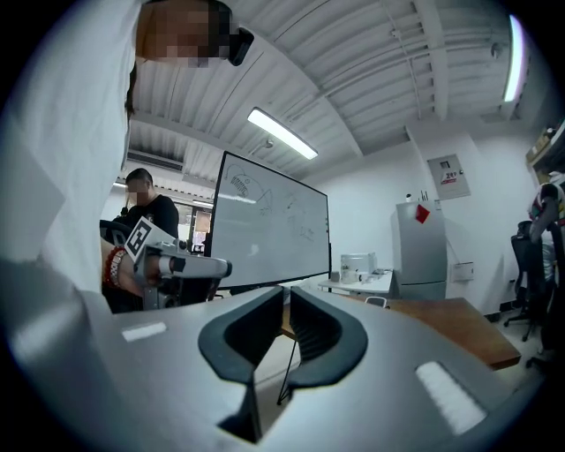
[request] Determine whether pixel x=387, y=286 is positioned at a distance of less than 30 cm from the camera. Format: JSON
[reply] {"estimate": false}
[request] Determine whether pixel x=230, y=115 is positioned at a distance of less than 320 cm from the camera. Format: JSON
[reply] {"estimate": true}
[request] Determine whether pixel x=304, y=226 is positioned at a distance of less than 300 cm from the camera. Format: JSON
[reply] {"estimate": true}
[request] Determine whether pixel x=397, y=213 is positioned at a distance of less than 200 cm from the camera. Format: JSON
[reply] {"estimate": true}
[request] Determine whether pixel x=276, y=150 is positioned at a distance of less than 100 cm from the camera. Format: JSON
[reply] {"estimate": false}
